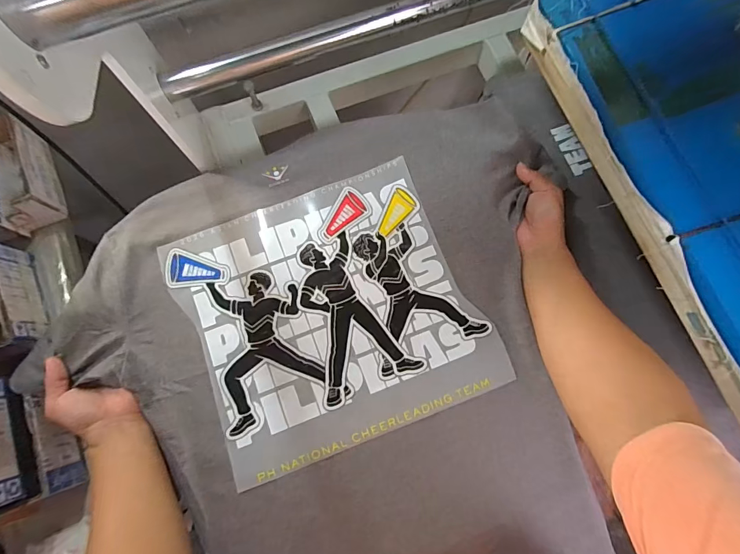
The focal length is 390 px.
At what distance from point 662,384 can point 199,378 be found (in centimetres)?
46.3

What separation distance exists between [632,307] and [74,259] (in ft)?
2.75

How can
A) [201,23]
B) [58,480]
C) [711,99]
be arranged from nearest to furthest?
[711,99] < [58,480] < [201,23]

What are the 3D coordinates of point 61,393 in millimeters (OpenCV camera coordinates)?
(-347, 131, 433)

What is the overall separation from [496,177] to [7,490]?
2.267ft

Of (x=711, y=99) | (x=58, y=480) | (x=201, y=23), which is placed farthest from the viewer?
(x=201, y=23)

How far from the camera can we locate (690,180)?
0.38 meters

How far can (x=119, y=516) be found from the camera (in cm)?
35.3

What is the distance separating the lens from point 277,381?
0.45 metres

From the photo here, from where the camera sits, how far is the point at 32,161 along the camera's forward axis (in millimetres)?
593

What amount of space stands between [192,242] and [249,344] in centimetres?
15.0

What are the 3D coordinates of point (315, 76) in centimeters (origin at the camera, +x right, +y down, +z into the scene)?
(-9.8, -35.8, 68.7)

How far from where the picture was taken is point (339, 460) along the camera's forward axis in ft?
1.41

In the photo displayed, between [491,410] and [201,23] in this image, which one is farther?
[201,23]

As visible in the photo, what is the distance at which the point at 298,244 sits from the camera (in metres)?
0.48

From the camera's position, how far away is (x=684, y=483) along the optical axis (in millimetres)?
257

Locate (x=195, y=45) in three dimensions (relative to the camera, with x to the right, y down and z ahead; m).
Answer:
(-0.282, -0.375, 0.624)

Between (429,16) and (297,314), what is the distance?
17.20 inches

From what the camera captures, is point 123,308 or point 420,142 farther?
point 420,142

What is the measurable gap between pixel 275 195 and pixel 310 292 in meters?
0.14

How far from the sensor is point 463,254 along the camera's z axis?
0.48 metres

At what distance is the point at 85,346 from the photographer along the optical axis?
0.46 metres
